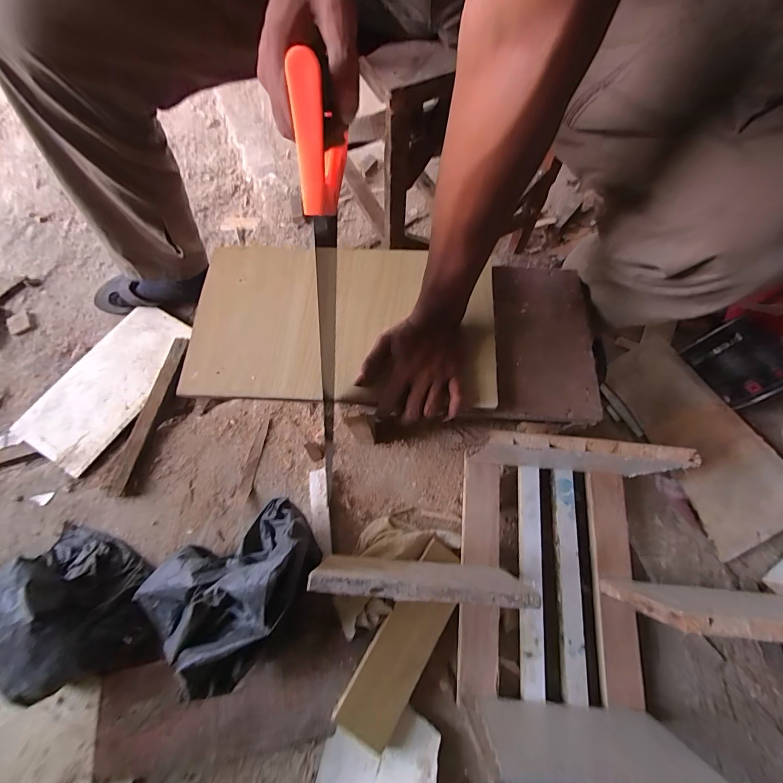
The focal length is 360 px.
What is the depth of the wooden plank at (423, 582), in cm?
39.5
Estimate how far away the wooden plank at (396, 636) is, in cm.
50.0
